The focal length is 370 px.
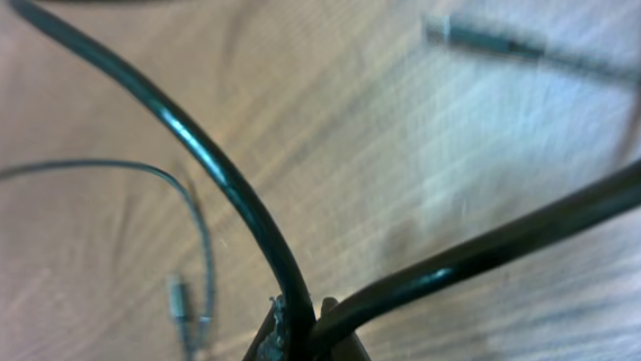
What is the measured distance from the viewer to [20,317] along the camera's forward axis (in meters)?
0.34

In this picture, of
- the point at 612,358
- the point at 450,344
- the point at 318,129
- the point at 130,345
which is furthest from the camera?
the point at 130,345

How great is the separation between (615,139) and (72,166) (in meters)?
0.36

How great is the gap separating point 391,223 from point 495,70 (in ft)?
0.27

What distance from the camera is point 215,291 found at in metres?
0.23

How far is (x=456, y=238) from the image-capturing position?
0.16 metres

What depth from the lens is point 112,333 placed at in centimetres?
27.3

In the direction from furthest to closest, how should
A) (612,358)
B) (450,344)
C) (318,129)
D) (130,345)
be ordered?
(130,345), (318,129), (450,344), (612,358)

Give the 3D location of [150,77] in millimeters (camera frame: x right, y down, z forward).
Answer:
(-122, -74, 260)

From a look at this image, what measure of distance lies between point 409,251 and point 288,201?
70 millimetres

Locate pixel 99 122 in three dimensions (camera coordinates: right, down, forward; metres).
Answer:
(-0.176, -0.046, 0.288)

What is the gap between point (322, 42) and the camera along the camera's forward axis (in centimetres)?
19.6

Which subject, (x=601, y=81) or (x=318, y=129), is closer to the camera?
(x=601, y=81)

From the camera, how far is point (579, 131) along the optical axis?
5.58 inches

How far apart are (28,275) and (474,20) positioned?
41.2 cm

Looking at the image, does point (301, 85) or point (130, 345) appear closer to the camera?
point (301, 85)

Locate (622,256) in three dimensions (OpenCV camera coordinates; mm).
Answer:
(112, 28, 135)

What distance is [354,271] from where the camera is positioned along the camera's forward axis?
0.603 ft

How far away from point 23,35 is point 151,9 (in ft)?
0.62

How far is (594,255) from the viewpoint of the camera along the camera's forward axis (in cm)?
13.9

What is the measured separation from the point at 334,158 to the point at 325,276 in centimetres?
6.2

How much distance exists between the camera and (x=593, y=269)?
0.14 metres
